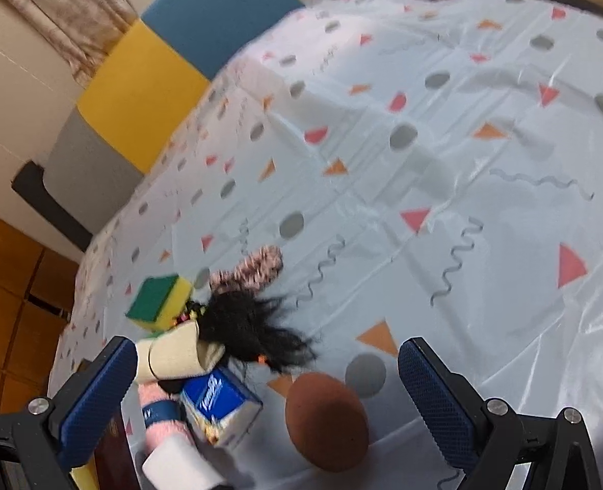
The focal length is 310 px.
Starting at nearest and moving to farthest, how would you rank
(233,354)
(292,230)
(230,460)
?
(230,460)
(233,354)
(292,230)

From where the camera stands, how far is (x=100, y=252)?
766 mm

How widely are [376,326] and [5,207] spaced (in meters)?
1.794

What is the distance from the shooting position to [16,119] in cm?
83.7

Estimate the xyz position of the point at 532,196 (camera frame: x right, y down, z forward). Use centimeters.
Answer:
(16.4, -3.4, 17.4)

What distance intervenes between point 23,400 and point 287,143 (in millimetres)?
1333

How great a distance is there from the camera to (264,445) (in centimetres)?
20.7

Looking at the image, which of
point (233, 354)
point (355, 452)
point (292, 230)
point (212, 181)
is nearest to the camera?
point (355, 452)

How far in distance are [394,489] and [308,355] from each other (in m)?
0.123

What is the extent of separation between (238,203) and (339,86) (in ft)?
0.663

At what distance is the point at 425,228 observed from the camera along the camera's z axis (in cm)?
22.1

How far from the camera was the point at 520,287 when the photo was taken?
6.19 inches

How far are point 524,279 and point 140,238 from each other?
0.656 meters

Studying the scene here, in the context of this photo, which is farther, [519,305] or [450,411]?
[519,305]

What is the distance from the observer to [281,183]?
36.3cm

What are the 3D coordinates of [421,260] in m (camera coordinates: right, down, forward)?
(0.086, 0.011, 0.212)

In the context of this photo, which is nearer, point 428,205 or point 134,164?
point 428,205

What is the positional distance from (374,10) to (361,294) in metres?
0.531

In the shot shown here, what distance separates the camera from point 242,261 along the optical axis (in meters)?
0.339

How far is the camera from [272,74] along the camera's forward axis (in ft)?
1.503

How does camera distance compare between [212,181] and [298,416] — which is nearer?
[298,416]

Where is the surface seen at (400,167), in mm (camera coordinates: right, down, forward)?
(88, -67, 260)

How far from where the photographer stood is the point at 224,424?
8.21 inches
